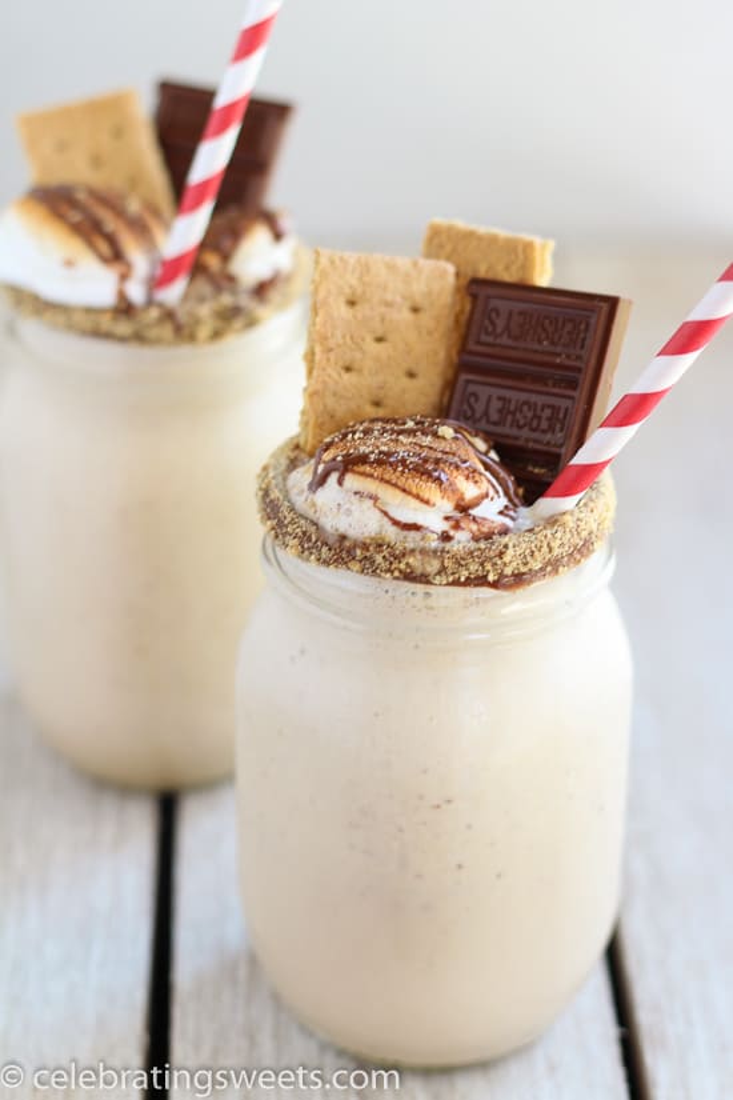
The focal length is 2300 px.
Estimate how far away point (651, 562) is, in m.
0.693
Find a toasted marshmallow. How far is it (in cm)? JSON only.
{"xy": [405, 483], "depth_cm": 45.6}
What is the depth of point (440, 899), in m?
0.486
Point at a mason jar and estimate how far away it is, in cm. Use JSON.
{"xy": [429, 800], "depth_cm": 47.7}
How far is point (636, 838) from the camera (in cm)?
58.8
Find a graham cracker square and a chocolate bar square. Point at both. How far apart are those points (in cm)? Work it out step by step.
Graham cracker square: pixel (376, 340), depth ≈ 49.5 cm
Chocolate bar square: pixel (537, 372), depth ≈ 48.8 cm
Difference across the image ≈ 3.5 cm
Depth difference = 49.5 − 48.8 = 0.7 cm
Straight-line distance = √(difference across the image² + depth difference²) = √(3.5² + 0.7²) = 3.6 cm
